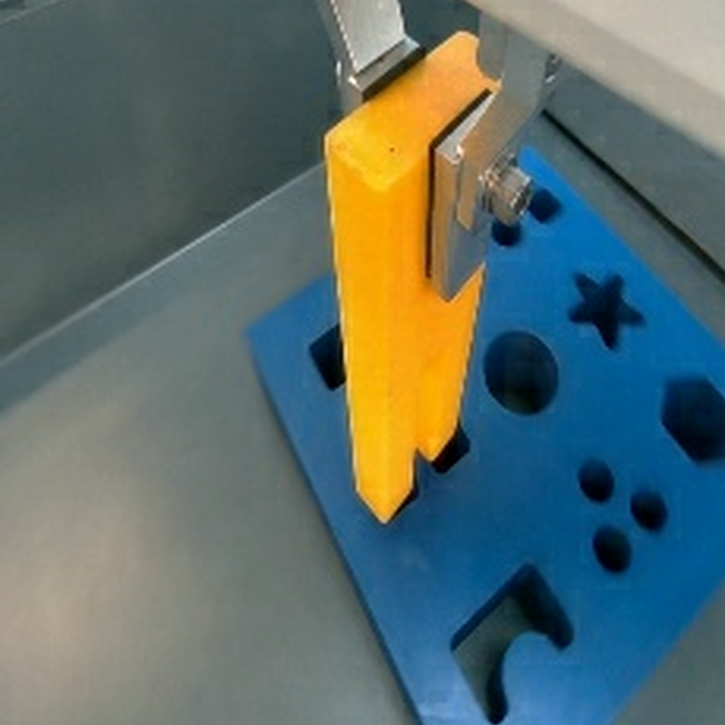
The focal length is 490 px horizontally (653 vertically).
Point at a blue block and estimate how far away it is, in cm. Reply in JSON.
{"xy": [609, 464], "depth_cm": 25.4}
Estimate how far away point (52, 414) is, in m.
0.325
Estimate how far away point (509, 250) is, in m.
0.318
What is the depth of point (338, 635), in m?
0.266
